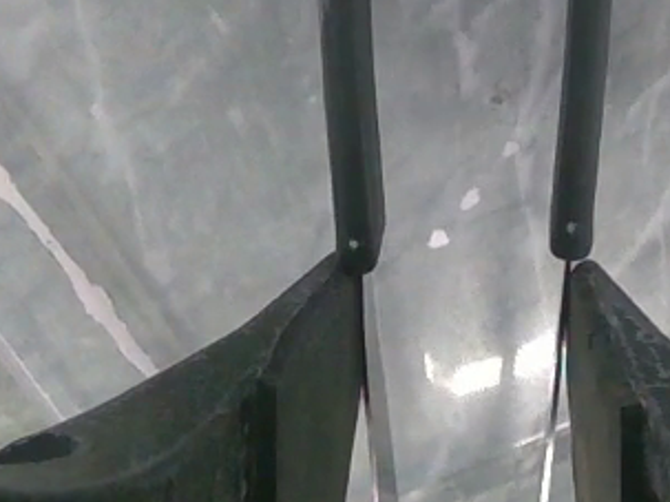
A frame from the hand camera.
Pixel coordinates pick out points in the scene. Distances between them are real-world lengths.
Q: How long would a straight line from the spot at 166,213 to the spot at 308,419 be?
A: Approx. 101 mm
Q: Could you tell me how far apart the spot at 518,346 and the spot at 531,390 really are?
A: Approx. 12 mm
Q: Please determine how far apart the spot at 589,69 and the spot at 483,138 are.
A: Approx. 24 mm
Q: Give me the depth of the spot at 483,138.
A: Approx. 182 mm
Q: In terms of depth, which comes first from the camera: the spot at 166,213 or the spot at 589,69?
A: The spot at 589,69
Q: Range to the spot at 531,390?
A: Approx. 206 mm
